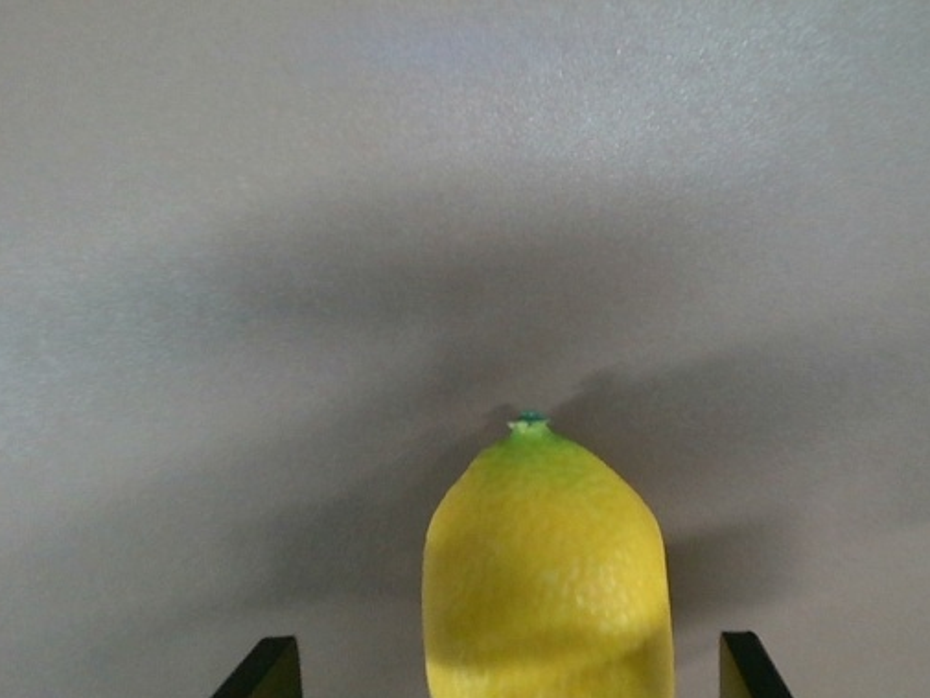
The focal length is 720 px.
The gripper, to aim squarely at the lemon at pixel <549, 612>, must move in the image up.
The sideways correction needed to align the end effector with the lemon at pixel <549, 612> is 0.3 in to the right.
